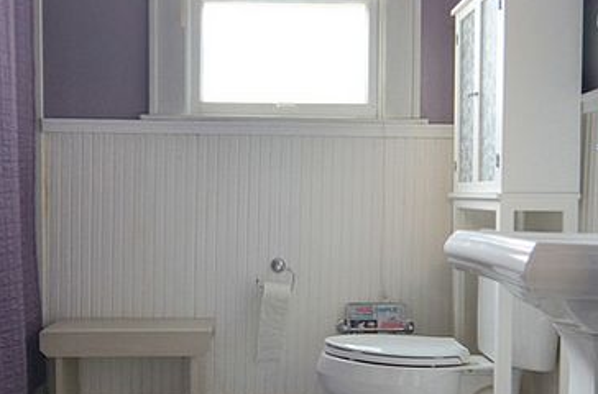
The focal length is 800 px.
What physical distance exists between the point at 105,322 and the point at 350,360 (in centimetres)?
102

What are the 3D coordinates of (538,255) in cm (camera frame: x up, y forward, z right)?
(-10, 135, 40)

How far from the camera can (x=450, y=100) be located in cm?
320

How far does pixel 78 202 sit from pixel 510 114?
1670 millimetres

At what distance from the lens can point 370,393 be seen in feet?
8.07

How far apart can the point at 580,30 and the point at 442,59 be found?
0.87m

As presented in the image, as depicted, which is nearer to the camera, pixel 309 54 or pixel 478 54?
pixel 478 54

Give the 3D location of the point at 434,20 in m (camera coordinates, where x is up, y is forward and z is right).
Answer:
(0.69, 3.20, 0.53)

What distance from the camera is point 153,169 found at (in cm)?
311

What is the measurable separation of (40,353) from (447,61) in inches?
76.8

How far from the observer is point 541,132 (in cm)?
237

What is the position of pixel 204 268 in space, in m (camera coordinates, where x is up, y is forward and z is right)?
(-0.28, 3.12, -0.37)

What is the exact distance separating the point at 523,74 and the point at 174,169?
1.39 metres

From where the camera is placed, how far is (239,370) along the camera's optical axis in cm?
314

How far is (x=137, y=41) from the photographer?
10.3ft

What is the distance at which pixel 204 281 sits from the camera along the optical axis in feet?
10.2

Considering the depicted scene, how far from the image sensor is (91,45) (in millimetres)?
3142

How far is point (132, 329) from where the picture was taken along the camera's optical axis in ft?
9.41

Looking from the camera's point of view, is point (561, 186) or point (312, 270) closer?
point (561, 186)

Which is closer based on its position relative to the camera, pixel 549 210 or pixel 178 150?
pixel 549 210

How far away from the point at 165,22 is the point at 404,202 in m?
1.17
